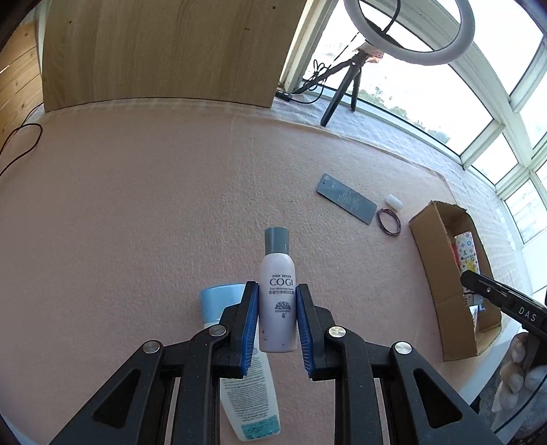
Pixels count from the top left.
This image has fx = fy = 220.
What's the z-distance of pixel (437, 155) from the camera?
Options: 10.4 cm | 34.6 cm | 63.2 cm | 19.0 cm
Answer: 63.2 cm
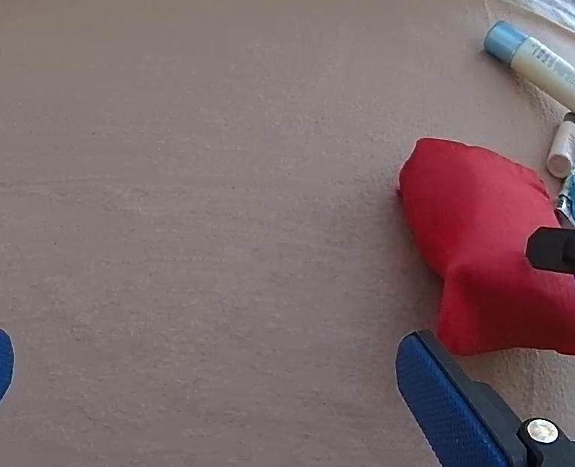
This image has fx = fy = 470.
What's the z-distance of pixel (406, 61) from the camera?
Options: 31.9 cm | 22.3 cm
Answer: 31.9 cm
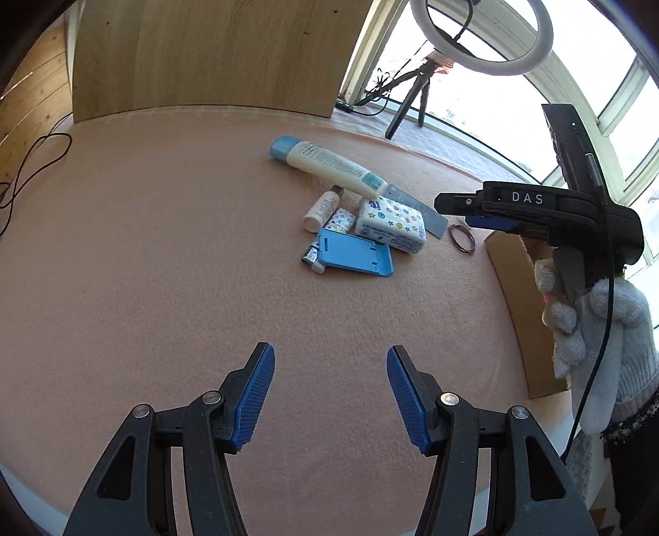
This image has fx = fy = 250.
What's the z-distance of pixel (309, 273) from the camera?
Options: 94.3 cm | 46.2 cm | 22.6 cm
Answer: 22.6 cm
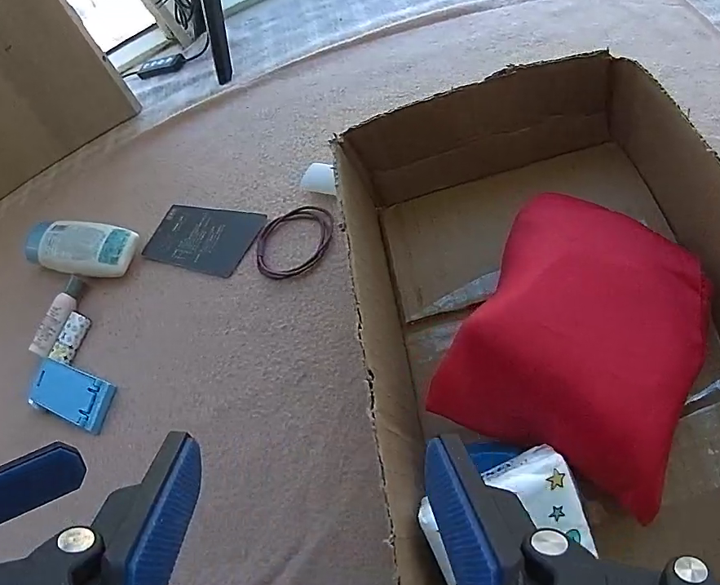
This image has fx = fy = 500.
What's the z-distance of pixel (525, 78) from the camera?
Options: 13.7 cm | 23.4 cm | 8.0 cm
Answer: 23.4 cm
